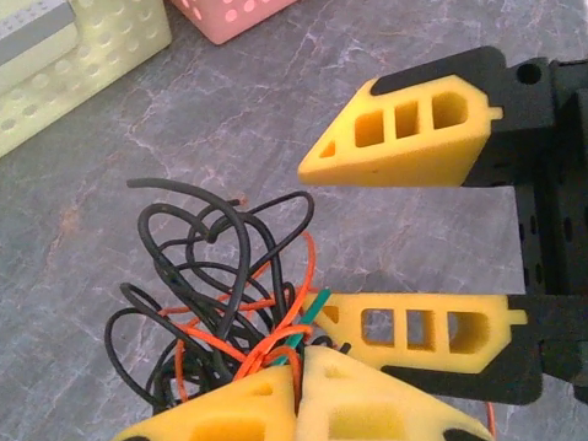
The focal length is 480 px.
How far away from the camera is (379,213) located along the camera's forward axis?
27.4 cm

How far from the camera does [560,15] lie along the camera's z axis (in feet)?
1.093

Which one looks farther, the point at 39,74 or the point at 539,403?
the point at 39,74

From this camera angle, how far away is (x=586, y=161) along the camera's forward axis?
117mm

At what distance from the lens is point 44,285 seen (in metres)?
0.260

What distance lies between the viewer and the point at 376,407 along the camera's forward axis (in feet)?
0.229

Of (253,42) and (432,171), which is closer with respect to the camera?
(432,171)

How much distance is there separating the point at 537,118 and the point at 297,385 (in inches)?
3.73

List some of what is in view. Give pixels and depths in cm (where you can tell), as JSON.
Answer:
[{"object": "table", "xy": [4, 332], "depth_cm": 25.0}, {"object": "cables", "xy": [225, 283]}]

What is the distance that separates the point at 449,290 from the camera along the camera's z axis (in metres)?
0.255

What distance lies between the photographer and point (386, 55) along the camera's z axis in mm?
320

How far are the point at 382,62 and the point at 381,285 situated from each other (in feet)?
0.504

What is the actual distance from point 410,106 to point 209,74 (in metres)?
0.206

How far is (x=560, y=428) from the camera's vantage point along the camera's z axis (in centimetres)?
22.7

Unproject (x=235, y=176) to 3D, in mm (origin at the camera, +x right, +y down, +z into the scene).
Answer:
(-35, -26, 285)

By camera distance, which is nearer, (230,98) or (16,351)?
(16,351)

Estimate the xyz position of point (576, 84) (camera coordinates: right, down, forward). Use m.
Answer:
(0.081, -0.039, 0.135)
